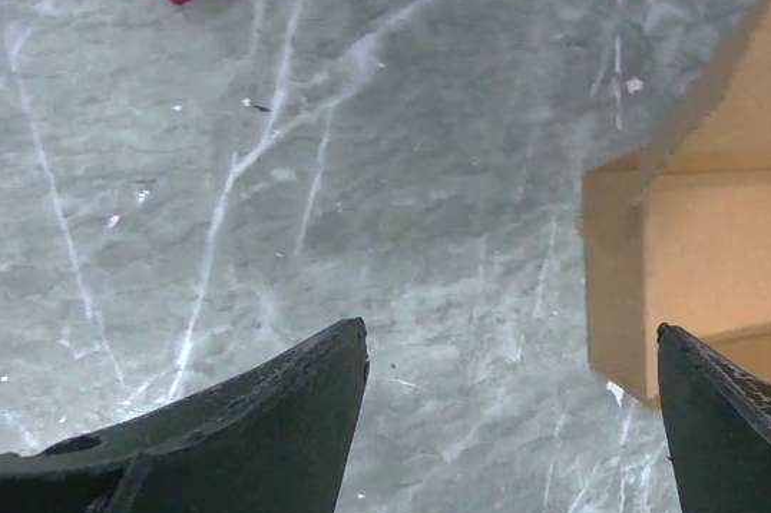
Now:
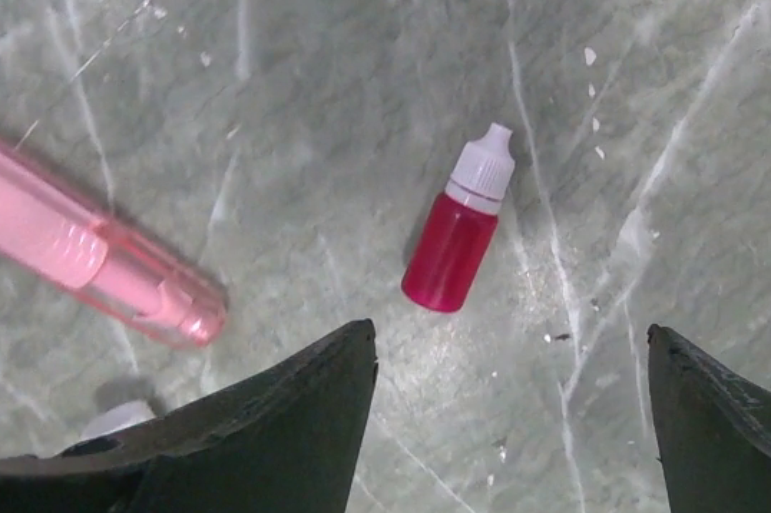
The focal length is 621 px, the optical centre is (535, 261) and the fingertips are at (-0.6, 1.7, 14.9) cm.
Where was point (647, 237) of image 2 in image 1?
[373, 62]
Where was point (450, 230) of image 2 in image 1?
out of view
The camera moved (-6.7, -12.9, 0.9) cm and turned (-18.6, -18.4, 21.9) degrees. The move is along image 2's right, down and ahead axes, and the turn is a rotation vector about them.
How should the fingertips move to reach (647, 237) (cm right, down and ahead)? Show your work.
Same point in image 1: (373, 62)
Lens distortion: small
With the camera's turn undone = (373, 62) rotated by (18.6, 18.4, -21.9) degrees = (454, -123)
Disparity in y = -123 - 237 = -360 px
Pixels from centre = -123 - 261 = -384 px
Depth = (focal length × move down - pixels from centre × move ahead) / disparity = (621 × (-12.9) - (-384) × 0.9) / (-360) = (-8010.9 - (-345.6)) / (-360) = -7665.3 / (-360) = 21.3 cm
Right of the camera = (x - centre x) × depth / focal length = (647 - 535) × 21.3 / 621 = 3.8 cm
Down from the camera = (y - centre y) × depth / focal length = (237 - 261) × 21.3 / 621 = -0.8 cm
Offset = (right, down, depth) - fingertips = (3.8, -0.8, 21.3) - (-0.6, 1.7, 14.9) = (4.4, -2.5, 6.4) cm
Between the fingers? no
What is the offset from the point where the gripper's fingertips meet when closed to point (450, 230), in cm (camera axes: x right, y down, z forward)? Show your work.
Same point in image 1: out of view, so can't triangulate
Depth ≈ 18.3 cm
Right of the camera = (x - centre x) × depth / focal length = (450 - 535) × 18.3 / 621 = -2.5 cm
Down from the camera = (y - centre y) × depth / focal length = (230 - 261) × 18.3 / 621 = -0.9 cm
Offset = (right, down, depth) - fingertips = (-2.5, -0.9, 18.3) - (-0.6, 1.7, 14.9) = (-1.9, -2.6, 3.4) cm
Between the fingers? no
